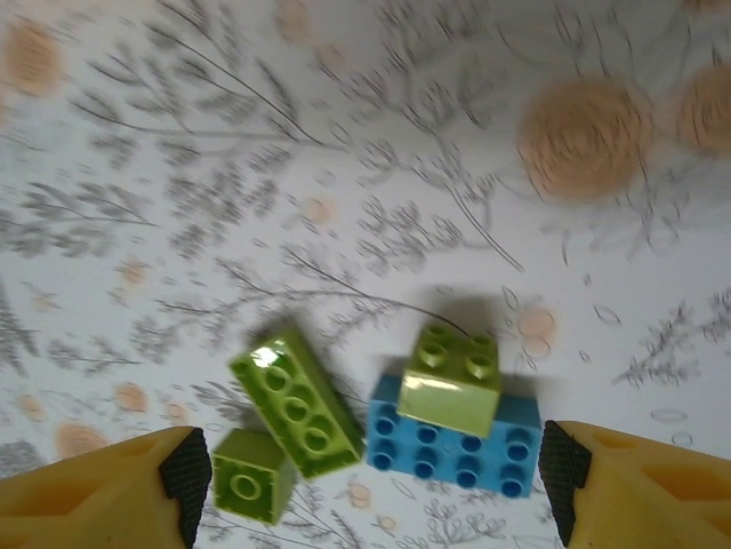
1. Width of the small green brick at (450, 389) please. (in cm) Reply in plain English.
The small green brick at (450, 389) has a width of 3.1 centimetres.
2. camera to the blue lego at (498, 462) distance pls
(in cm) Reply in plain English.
Looking through the camera, the blue lego at (498, 462) is about 16.4 centimetres away.
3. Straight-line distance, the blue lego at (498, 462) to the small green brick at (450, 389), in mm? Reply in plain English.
The 3D distance between the blue lego at (498, 462) and the small green brick at (450, 389) comes to 42 millimetres.
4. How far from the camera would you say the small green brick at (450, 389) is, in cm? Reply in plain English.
The camera is separated from the small green brick at (450, 389) by 14.6 centimetres.
